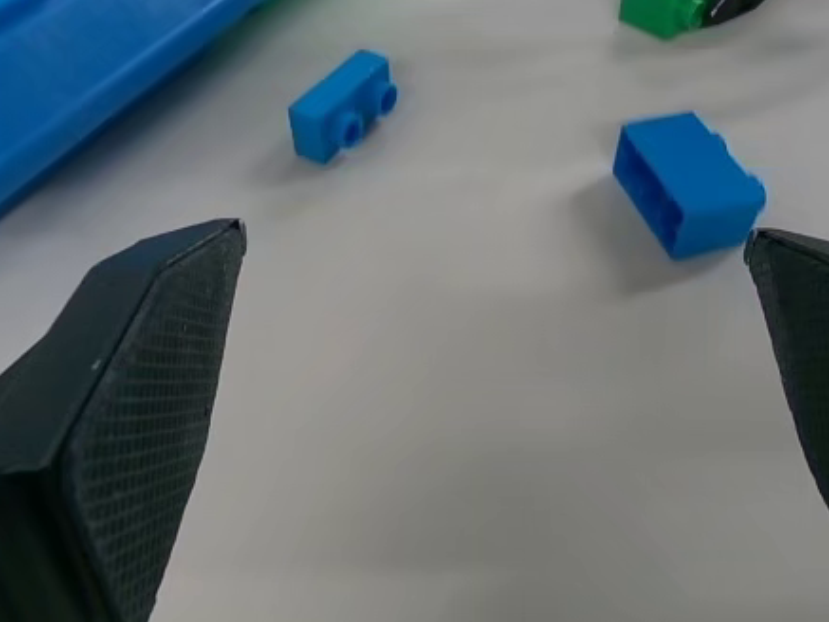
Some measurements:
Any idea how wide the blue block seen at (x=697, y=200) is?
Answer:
~2.5 cm
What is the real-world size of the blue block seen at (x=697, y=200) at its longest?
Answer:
~3.8 cm
